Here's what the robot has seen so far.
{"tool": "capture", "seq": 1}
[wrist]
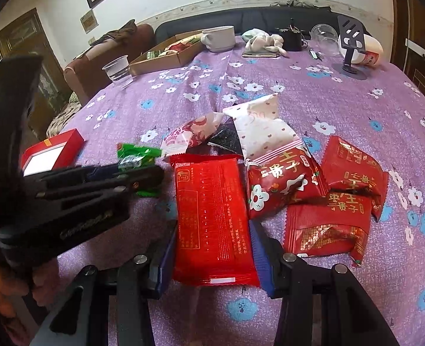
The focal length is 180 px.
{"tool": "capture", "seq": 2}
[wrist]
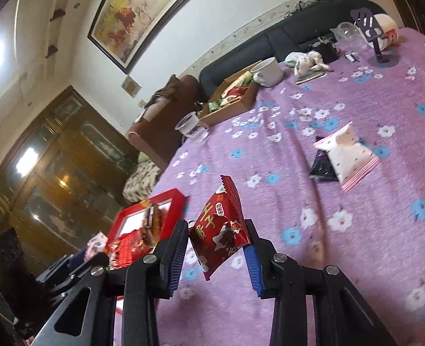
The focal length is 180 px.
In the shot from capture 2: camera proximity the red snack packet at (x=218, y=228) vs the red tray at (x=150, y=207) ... the red snack packet
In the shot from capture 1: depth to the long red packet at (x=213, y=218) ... 0.114 m
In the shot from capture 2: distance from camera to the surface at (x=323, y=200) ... 0.167 m
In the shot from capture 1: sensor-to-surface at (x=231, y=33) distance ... 0.364 m
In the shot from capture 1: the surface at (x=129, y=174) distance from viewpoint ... 0.132 m
